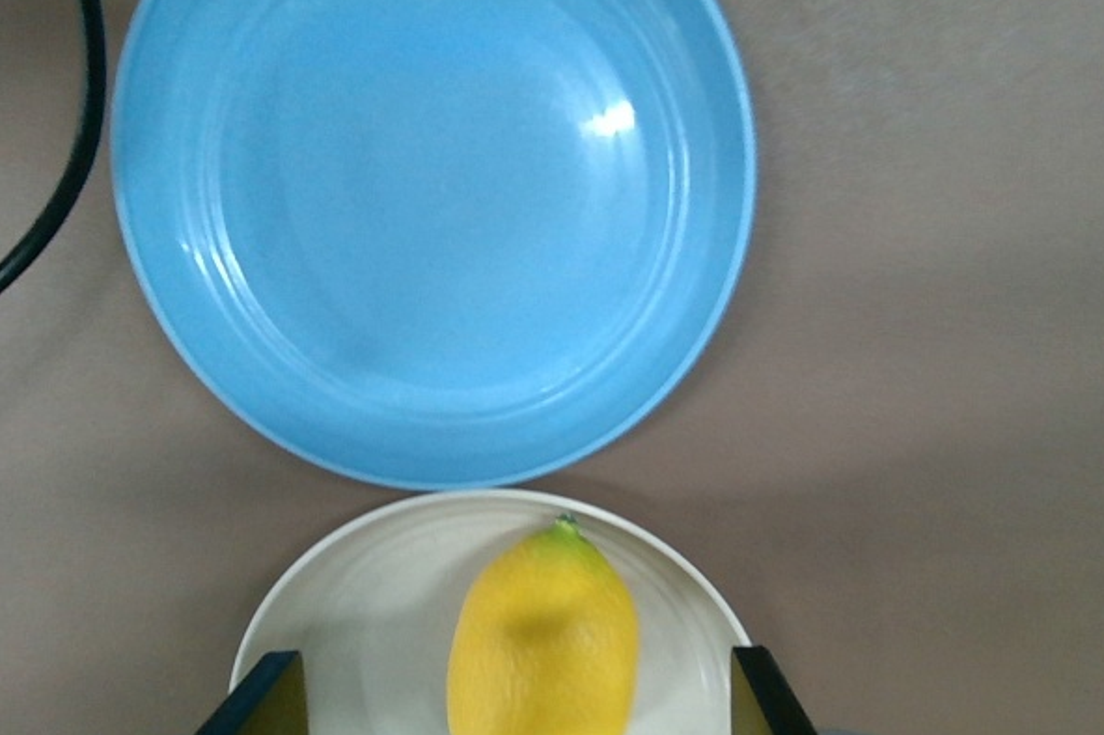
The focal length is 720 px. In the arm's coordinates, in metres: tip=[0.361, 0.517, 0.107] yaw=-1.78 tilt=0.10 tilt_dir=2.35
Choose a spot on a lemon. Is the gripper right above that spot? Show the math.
Lemon: at (541, 666)
Spot straight below the gripper: (543, 542)
Error right in the picture ~ 0.001 m
Error up in the picture ~ -0.029 m
Picture right, in the arm's axes = (cos(yaw), sin(yaw)) = (cos(-1.78), sin(-1.78)) = (-0.208, -0.978)
Picture up, in the arm's axes = (-sin(yaw), cos(yaw)) = (0.978, -0.208)
Move = error right * picture right + error up * picture up = 0.001 * (-0.208, -0.978) + (-0.029) * (0.978, -0.208) = (-0.029, 0.005) m
New position = tip + move = (0.361, 0.517) + (-0.029, 0.005) = (0.332, 0.522) m
Distance to move = sqrt((-0.029)**2 + 0.005**2) = 0.029 m
Lined up (within 0.02 m)? 0.029 >= 0.02, so no
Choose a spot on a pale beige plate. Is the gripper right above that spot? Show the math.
Pale beige plate: at (351, 627)
Spot straight below the gripper: (543, 542)
Error right in the picture ~ -0.076 m
Error up in the picture ~ -0.047 m
Picture right, in the arm's axes = (cos(yaw), sin(yaw)) = (cos(-1.78), sin(-1.78)) = (-0.208, -0.978)
Picture up, in the arm's axes = (-sin(yaw), cos(yaw)) = (0.978, -0.208)
Move = error right * picture right + error up * picture up = -0.076 * (-0.208, -0.978) + (-0.047) * (0.978, -0.208) = (-0.030, 0.084) m
New position = tip + move = (0.361, 0.517) + (-0.030, 0.084) = (0.331, 0.601) m
Distance to move = sqrt((-0.030)**2 + 0.084**2) = 0.089 m
Lined up (within 0.02 m)? 0.089 >= 0.02, so no
